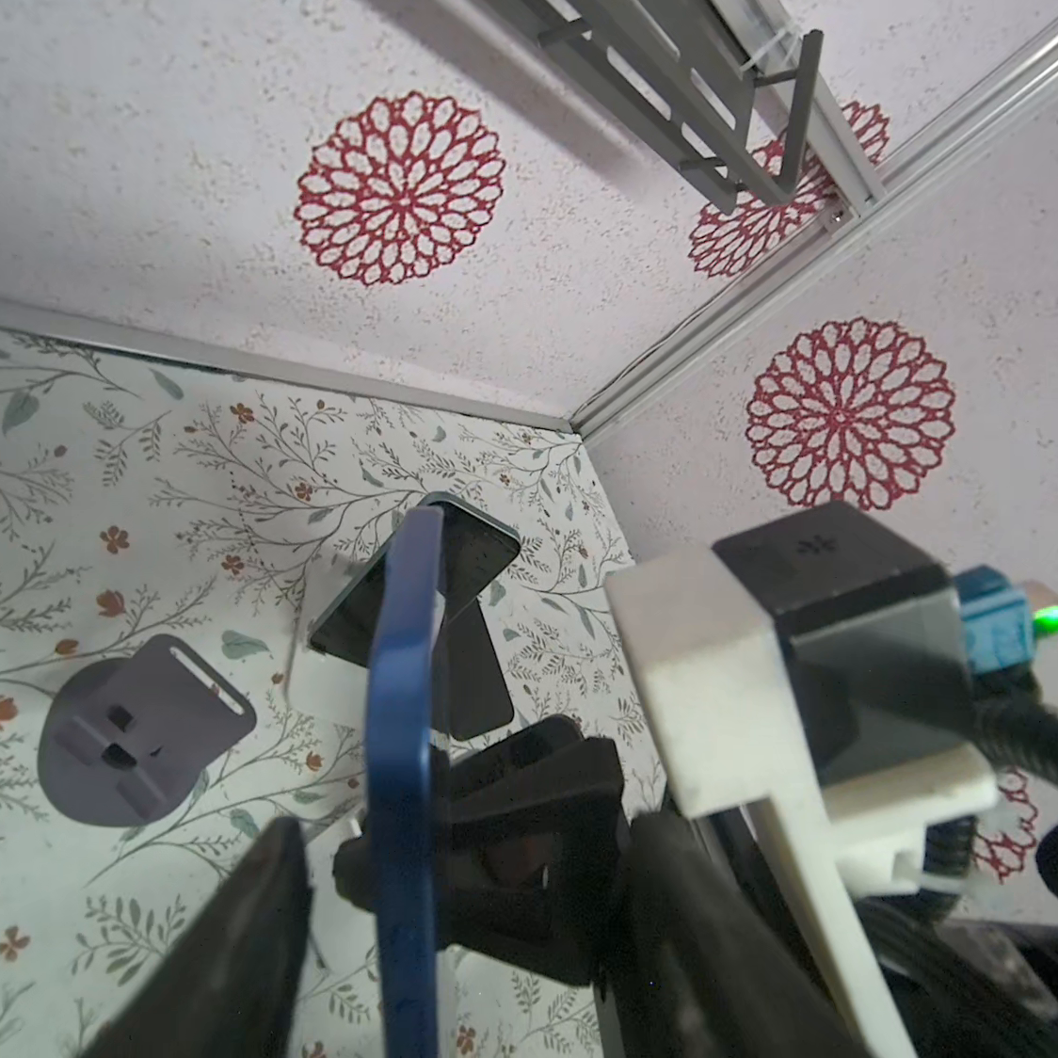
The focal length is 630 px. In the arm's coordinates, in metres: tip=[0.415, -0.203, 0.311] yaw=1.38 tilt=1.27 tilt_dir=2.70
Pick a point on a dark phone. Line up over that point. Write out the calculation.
Dark phone: at (478, 542)
Going straight down, the gripper lands at: (19, 1001)
Offset right in the image: about 0.129 m
Offset up in the image: about 0.199 m
Image right, in the arm's axes = (cos(yaw), sin(yaw)) = (cos(1.38), sin(1.38)) = (0.190, 0.982)
Image up, in the arm's axes = (-sin(yaw), cos(yaw)) = (-0.982, 0.190)
Move = offset right * image right + offset up * image up = 0.129 * (0.190, 0.982) + 0.199 * (-0.982, 0.190) = (-0.171, 0.164) m
Target = tip + move = (0.415, -0.203) + (-0.171, 0.164) = (0.244, -0.039) m
Length of the move = sqrt((-0.171)^2 + 0.164^2) = 0.237 m
Already lined up (within 0.02 m)? 0.237 >= 0.02, so no
